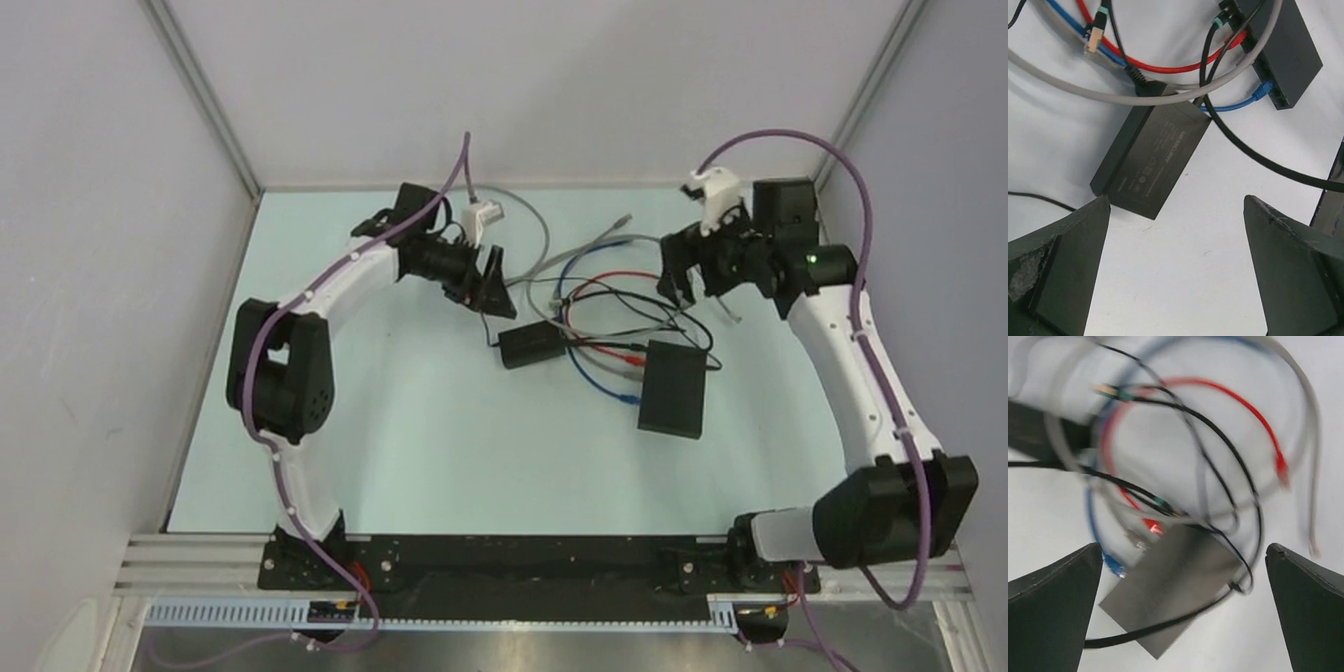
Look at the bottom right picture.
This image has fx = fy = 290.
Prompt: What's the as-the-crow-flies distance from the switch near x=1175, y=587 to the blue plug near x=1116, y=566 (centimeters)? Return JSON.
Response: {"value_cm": 8.0}

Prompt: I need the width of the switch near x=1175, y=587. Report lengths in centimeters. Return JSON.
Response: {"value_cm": 9.1}

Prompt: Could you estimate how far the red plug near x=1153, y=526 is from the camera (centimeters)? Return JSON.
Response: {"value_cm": 36.3}

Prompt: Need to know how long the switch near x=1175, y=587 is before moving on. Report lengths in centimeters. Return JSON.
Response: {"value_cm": 15.7}

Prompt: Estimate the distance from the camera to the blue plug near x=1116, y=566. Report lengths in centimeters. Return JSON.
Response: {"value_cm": 36.4}

